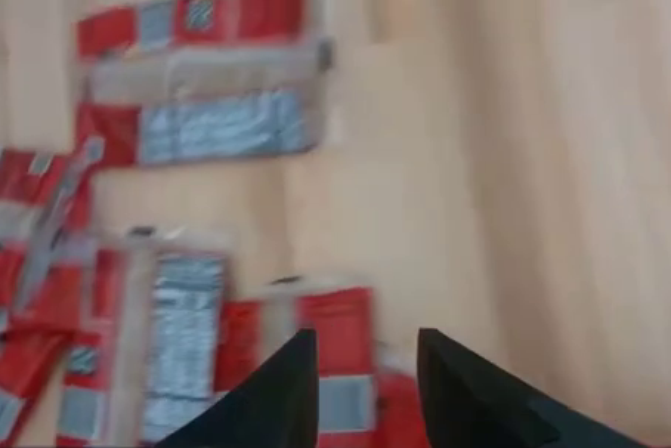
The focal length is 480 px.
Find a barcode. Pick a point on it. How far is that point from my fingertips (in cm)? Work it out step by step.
Where the fingertips would meet: at (372, 348), depth ~ 10.9 cm
Barcode: at (346, 392), depth ~ 24.8 cm
Forward = object depth - fingertip depth = 24.8 - 10.9 = 13.9 cm
Right of the fingertips ~ 0.0 cm
Down from the fingertips ~ 4.7 cm
Straight-line distance = sqrt(forward**2 + right**2 + down**2) = sqrt(13.9**2 + 0.0**2 + 4.7**2) = 14.7 cm
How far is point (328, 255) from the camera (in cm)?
28.6
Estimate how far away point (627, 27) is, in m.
0.277
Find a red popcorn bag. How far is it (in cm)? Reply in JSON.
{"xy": [3, 389], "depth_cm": 29.2}
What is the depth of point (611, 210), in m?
0.266
